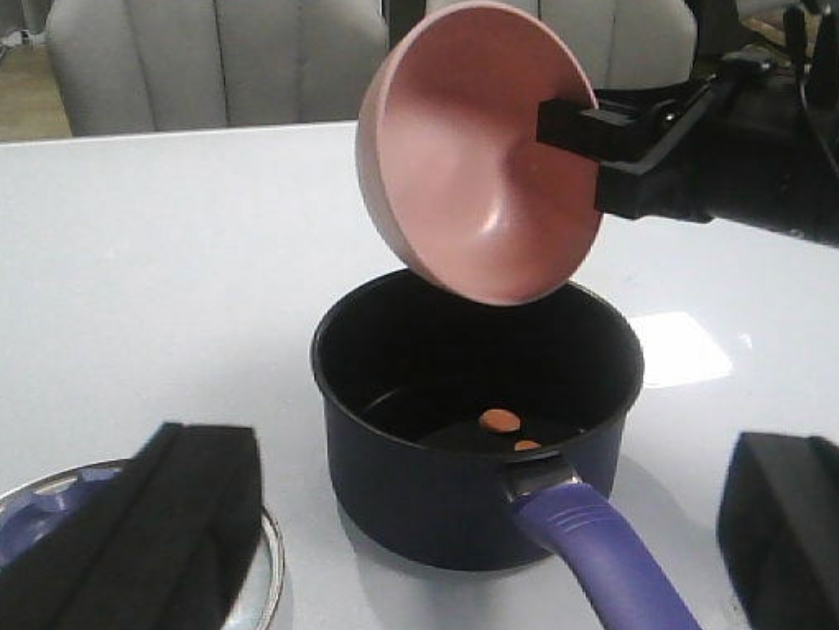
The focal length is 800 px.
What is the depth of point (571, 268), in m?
0.38
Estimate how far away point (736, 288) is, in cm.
64.7
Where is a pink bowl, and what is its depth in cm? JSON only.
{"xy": [486, 209], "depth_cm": 40.1}
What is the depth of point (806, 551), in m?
0.09
